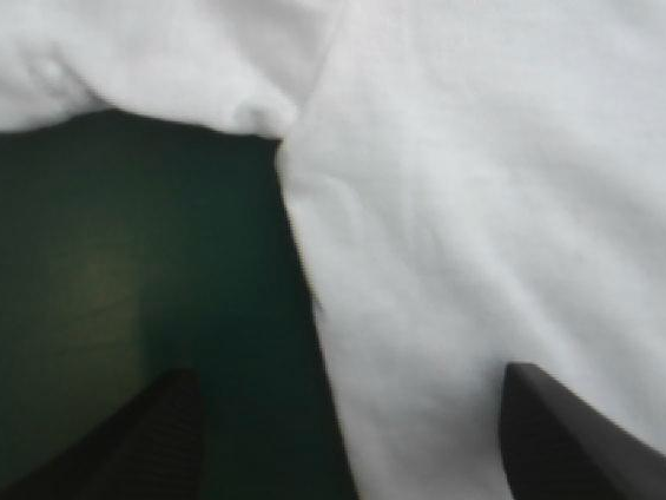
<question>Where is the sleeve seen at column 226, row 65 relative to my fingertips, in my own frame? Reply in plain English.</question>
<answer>2.5 cm to the left, 6.6 cm up and 2.0 cm forward, relative to the hand.</answer>
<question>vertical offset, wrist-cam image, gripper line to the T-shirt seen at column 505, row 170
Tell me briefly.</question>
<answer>4.6 cm up.</answer>
